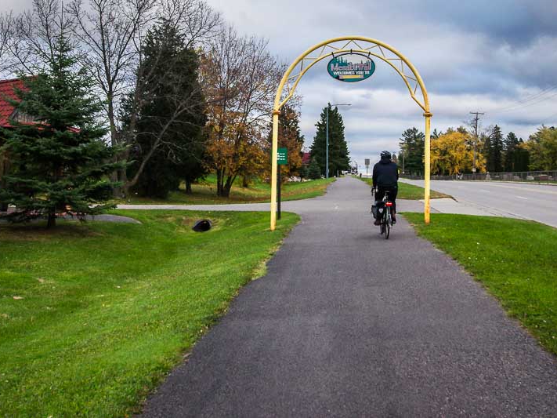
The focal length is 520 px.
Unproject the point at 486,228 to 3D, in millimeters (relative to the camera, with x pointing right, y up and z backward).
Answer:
(5465, -514, -13382)

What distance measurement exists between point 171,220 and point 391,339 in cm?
1904

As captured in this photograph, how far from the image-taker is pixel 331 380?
174 inches

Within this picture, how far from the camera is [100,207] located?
1651 centimetres

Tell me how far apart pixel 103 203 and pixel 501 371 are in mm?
14727

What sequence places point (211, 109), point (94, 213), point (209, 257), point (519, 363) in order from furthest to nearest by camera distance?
point (211, 109) → point (94, 213) → point (209, 257) → point (519, 363)

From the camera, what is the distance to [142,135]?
40.3 m

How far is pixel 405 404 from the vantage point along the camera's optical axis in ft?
12.9

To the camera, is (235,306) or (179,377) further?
(235,306)

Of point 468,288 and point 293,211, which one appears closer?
point 468,288

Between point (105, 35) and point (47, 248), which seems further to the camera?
point (105, 35)

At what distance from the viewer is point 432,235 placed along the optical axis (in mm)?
12255

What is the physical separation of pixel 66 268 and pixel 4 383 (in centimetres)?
857

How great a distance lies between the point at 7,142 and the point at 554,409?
609 inches

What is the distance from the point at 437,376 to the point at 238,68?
39.0 meters

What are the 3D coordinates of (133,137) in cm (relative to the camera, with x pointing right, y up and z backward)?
(-993, 489, -3561)

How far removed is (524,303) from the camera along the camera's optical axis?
21.0 ft

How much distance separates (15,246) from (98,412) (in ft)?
39.2

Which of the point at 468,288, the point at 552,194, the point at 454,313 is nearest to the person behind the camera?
the point at 454,313

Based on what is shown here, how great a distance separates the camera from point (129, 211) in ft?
80.6

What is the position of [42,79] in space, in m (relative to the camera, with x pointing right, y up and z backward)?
(-7.06, 3.87, -15.62)

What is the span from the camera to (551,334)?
533cm

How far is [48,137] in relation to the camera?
1585cm
